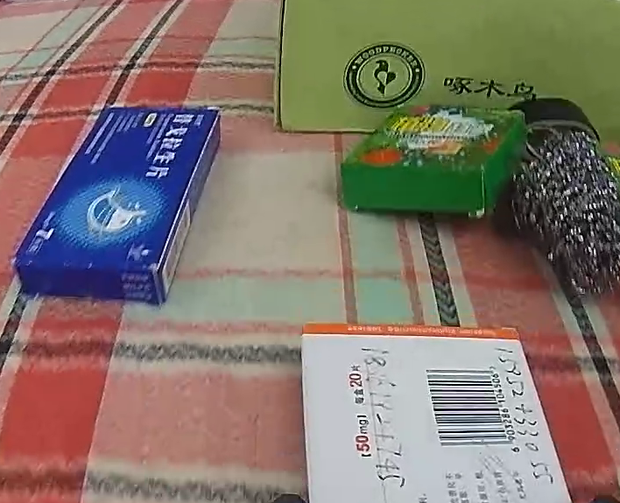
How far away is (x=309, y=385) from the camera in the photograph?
0.531ft

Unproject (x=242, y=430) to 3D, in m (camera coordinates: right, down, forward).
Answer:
(-0.020, 0.051, 0.182)

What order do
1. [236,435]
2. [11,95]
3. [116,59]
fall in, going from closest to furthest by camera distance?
[236,435] < [11,95] < [116,59]

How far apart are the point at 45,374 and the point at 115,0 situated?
36.2 centimetres

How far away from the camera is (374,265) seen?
0.24 metres

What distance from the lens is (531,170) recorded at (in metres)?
0.24

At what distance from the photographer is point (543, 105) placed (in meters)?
0.29

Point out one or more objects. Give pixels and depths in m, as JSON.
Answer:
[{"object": "white medicine box", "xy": [444, 501], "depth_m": 0.133}]

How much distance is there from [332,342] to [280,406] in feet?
0.10

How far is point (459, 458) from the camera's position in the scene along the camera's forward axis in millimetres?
141

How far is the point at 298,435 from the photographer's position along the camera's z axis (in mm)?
180

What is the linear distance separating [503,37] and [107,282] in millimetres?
194

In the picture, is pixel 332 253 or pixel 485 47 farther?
pixel 485 47

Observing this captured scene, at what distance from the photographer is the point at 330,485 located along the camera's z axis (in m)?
0.14

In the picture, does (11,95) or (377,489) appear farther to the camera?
(11,95)

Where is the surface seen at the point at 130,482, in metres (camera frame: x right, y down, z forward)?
(-0.052, 0.061, 0.167)

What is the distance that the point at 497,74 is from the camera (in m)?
0.29

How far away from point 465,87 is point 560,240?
104 mm
